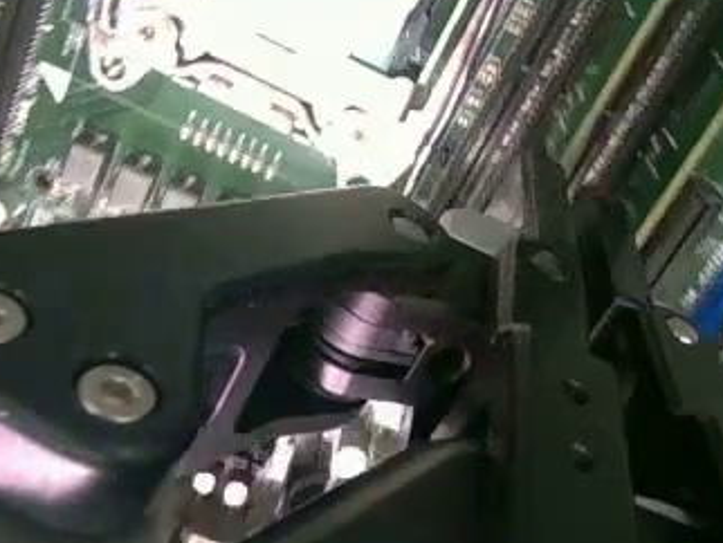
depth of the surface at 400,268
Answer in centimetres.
11.5

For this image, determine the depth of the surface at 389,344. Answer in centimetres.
11.5

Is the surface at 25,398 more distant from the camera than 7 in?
No

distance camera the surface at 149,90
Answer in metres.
0.195

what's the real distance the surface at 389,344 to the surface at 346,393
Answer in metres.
0.008

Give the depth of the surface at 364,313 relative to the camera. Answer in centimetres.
11.2

